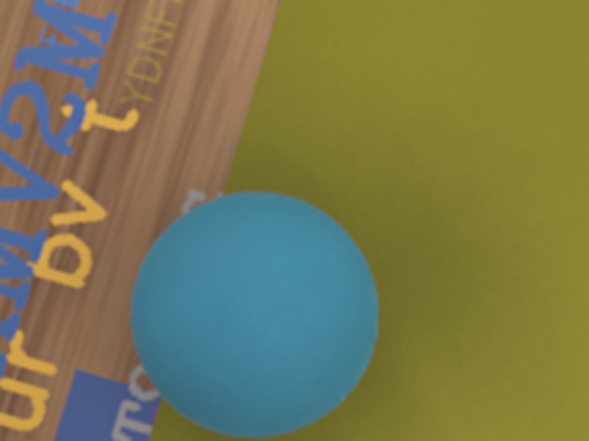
Relative to pixel <319, 355>, how far back does pixel <413, 347> sit, in cm? -> 4.6
From this vantage point, how far off is the ball at <255, 314>, in cm? -> 23.3
what is distance of pixel <559, 429> to the camera
Use cm. -> 27.6
Please tell me the depth of pixel <241, 286> as seen from the camera. Use cm. -> 23.4
What distance is pixel <15, 429> from the camera at, in cm? -> 29.5
